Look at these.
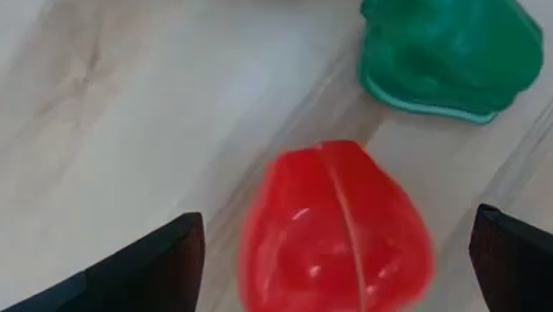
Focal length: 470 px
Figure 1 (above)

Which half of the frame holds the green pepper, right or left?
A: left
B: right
B
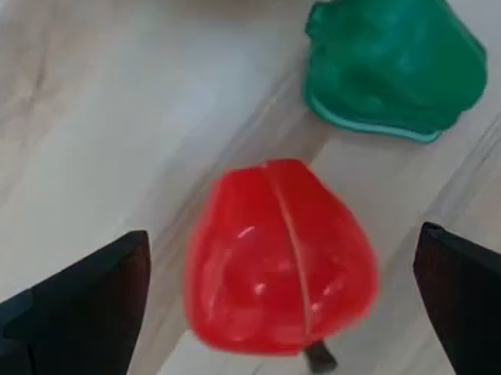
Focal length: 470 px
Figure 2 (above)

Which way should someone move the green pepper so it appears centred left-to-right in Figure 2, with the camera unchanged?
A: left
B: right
A
